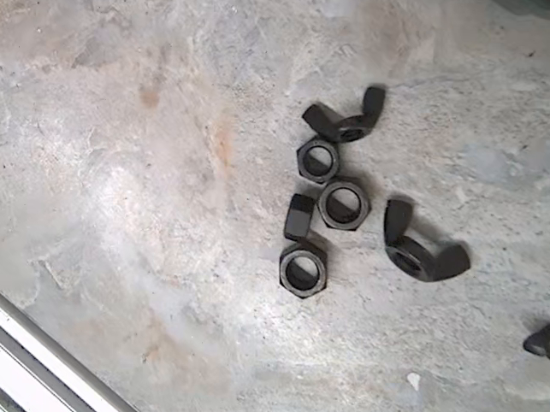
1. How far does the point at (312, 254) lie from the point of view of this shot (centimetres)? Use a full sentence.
The camera sees the point at (312, 254) at a depth of 27.9 centimetres.
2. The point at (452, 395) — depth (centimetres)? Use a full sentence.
The camera's distance to the point at (452, 395) comes out to 28.7 centimetres.
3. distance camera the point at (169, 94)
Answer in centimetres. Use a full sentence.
The scene depth at the point at (169, 94) is 27.7 centimetres.
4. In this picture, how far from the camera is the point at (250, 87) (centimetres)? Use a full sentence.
From the lens, the point at (250, 87) is about 27.1 centimetres away.
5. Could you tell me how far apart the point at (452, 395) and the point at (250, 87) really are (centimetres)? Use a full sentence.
Measured in 3D, the distance from the point at (452, 395) to the point at (250, 87) is 15.6 centimetres.
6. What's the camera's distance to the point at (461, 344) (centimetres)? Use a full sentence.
The point at (461, 344) lies at roughly 28.2 centimetres from the camera.
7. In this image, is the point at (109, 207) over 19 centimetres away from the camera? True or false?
True.
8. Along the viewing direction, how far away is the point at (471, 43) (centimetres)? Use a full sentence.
The distance between the lens and the point at (471, 43) is 25.5 centimetres.
